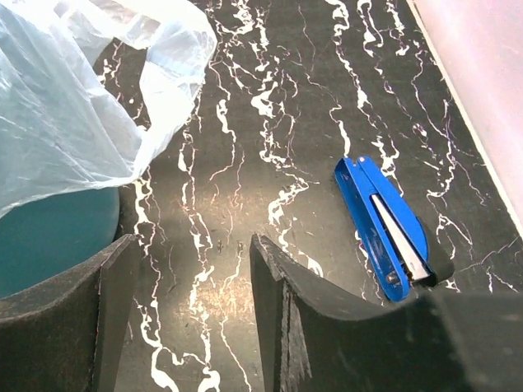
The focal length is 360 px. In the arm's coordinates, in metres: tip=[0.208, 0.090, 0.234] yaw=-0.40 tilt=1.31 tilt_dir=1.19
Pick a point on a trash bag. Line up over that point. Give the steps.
Trash bag: pixel (0, 129)
Spot straight below the gripper: (222, 314)
Offset right in the image: about -0.080 m
Offset up in the image: about 0.046 m
Image right, in the arm's axes = (cos(yaw), sin(yaw)) = (cos(-0.40), sin(-0.40)) = (0.921, -0.389)
Image up, in the arm's axes = (-sin(yaw), cos(yaw)) = (0.389, 0.921)
Move = offset right * image right + offset up * image up = -0.080 * (0.921, -0.389) + 0.046 * (0.389, 0.921) = (-0.056, 0.073) m
Target = tip + move = (0.208, 0.090) + (-0.056, 0.073) = (0.152, 0.163) m
Length of the move = sqrt((-0.056)^2 + 0.073^2) = 0.092 m
Lined up before the move (within 0.02 m)? 0.092 >= 0.02, so no
